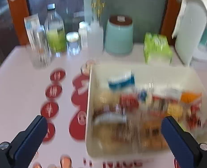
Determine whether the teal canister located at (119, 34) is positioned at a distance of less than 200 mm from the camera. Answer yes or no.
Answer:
No.
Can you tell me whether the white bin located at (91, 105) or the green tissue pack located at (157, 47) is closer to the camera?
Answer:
white bin
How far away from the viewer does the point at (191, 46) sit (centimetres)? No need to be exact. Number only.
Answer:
42
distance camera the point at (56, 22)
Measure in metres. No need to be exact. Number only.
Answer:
0.44
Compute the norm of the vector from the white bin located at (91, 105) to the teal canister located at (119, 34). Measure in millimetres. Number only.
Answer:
286
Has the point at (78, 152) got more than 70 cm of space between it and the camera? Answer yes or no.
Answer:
No.
